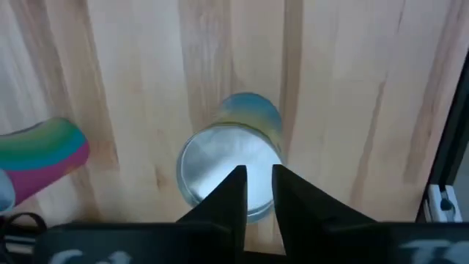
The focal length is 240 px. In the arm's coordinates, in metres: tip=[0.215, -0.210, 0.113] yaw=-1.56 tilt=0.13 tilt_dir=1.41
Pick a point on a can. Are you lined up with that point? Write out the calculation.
Can: pixel (239, 141)
Going straight down, the gripper lands at: (260, 154)
Error right in the picture ≈ -0.012 m
Error up in the picture ≈ 0.007 m
Picture right, in the arm's axes = (cos(yaw), sin(yaw)) = (cos(-1.56), sin(-1.56)) = (0.011, -1.000)
Picture up, in the arm's axes = (-sin(yaw), cos(yaw)) = (1.000, 0.011)
Move = error right * picture right + error up * picture up = -0.012 * (0.011, -1.000) + 0.007 * (1.000, 0.011) = (0.007, 0.012) m
Goal = tip + move = (0.215, -0.210) + (0.007, 0.012) = (0.222, -0.198) m
Distance to move = sqrt(0.007^2 + 0.012^2) = 0.014 m
Lined up (within 0.02 m)? 0.014 < 0.02, so yes
